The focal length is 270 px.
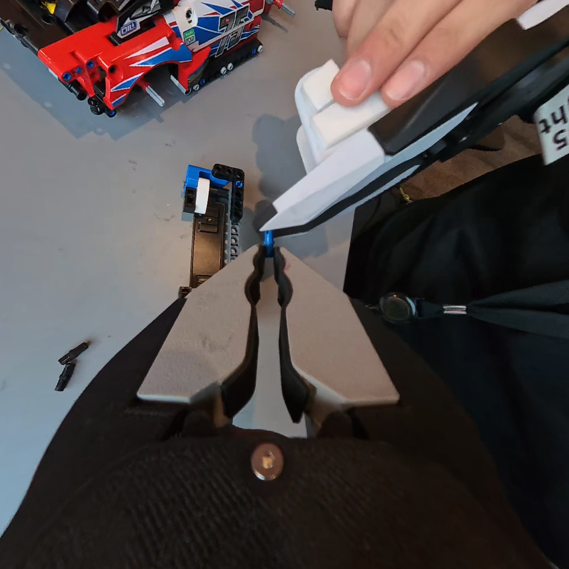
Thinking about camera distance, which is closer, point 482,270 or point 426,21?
point 426,21

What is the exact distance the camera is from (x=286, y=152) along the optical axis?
9.75 inches

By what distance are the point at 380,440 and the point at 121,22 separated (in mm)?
236

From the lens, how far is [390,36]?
10.1cm

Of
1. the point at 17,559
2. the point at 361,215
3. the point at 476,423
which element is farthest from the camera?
the point at 361,215

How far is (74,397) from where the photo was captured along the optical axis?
0.165 metres

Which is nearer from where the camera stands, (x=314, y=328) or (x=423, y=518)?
(x=423, y=518)

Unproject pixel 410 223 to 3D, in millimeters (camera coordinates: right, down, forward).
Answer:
(146, -73, 319)

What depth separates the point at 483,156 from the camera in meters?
1.481

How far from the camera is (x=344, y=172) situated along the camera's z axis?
4.43 inches

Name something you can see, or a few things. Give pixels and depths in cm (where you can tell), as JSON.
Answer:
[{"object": "small blue pin", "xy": [268, 241]}, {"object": "grey table", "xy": [54, 230], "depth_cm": 16.9}, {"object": "black beam sub-assembly", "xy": [217, 216], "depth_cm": 20.9}]

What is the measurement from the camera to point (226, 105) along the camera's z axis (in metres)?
0.227

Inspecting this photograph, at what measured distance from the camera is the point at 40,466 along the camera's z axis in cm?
5.2

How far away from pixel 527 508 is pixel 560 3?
11.86 inches

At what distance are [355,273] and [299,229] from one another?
0.682ft

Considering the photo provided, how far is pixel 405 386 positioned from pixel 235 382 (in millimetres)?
42

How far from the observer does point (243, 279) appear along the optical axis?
104 millimetres

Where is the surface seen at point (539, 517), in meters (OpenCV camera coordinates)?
(0.182, 0.165, 0.211)
